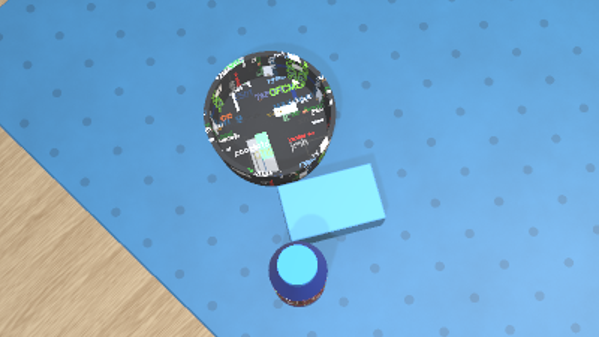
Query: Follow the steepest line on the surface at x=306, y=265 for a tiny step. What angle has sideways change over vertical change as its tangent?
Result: 89 deg
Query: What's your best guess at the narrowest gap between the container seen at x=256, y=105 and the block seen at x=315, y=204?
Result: 5 millimetres
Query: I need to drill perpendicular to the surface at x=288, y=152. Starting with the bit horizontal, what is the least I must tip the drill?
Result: 90 deg
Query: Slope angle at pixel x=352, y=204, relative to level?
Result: 0 deg
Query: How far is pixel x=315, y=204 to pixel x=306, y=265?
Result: 94 millimetres
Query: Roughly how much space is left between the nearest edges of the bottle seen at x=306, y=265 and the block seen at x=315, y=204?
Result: 7 millimetres
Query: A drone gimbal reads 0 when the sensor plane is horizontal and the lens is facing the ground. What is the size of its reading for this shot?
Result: 16 deg
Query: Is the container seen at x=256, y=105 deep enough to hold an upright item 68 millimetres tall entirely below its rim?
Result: no
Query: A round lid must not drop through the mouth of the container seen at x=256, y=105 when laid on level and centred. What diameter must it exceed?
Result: 106 millimetres
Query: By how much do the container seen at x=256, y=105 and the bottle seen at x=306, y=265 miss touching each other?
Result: 62 millimetres
